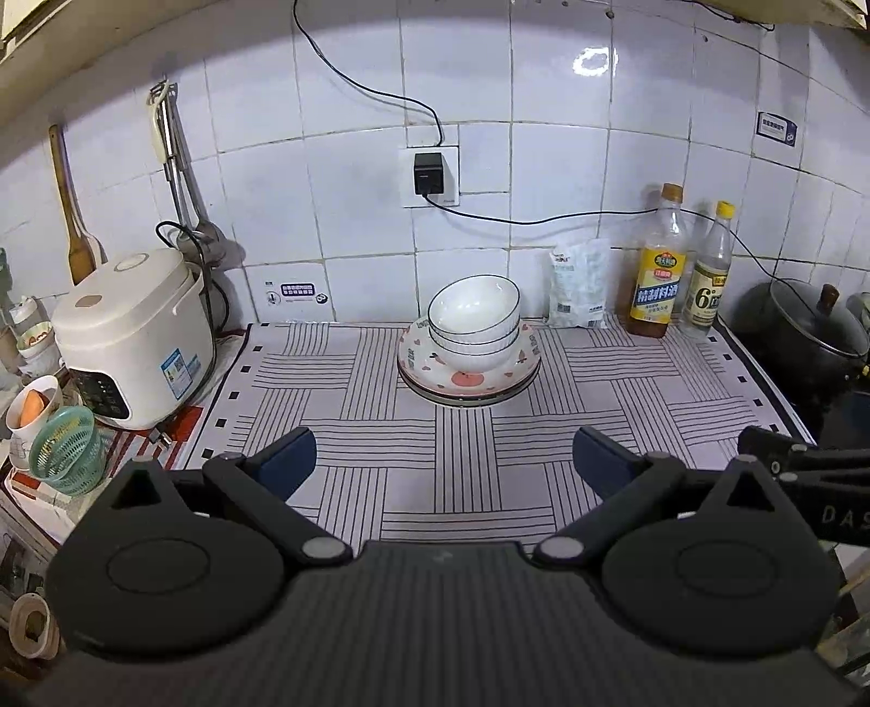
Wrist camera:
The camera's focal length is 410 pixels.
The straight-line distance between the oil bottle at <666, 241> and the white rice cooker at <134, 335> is 78.0 cm.
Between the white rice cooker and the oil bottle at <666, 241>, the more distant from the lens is the oil bottle.
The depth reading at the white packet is 62.1 cm.
